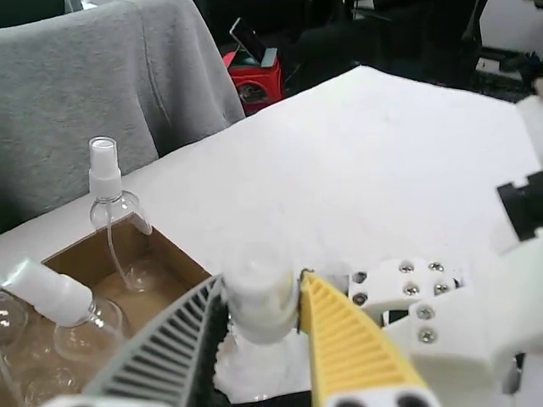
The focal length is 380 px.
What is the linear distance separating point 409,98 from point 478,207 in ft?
0.91

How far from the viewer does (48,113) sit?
467 millimetres

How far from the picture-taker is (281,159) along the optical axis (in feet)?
1.80

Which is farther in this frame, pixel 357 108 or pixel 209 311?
pixel 357 108

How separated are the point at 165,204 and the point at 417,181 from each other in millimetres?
328

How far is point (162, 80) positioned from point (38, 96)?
176 millimetres

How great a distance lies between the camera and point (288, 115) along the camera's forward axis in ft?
2.14

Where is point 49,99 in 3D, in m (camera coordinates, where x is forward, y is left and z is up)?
(0.461, 0.267, 0.127)

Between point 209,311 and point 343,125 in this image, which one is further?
point 343,125

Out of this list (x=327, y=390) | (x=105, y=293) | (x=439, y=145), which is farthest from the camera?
(x=439, y=145)

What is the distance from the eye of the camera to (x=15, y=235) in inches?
19.66

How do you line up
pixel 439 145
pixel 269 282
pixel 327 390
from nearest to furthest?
pixel 327 390 < pixel 269 282 < pixel 439 145

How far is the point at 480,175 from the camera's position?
1.629 feet

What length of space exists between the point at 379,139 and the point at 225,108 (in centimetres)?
27.2

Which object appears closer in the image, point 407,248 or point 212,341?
point 212,341

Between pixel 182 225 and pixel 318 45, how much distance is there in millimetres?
1420

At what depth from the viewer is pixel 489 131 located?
56.9cm

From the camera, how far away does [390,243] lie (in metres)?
0.41

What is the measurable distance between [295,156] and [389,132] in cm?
15.6

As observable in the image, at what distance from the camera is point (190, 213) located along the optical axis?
476mm

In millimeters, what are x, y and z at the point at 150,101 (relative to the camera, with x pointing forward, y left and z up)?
(573, 182, 155)

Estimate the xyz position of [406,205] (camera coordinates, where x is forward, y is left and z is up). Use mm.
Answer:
(457, -160, -1)

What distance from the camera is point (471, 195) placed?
1.532 ft
